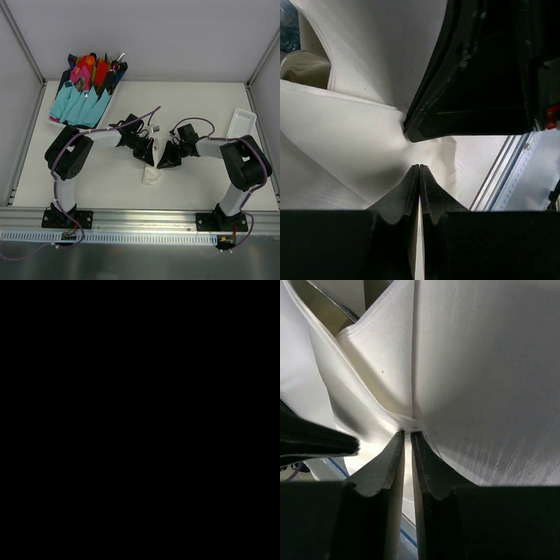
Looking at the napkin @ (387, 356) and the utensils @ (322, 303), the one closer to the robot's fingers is the napkin.
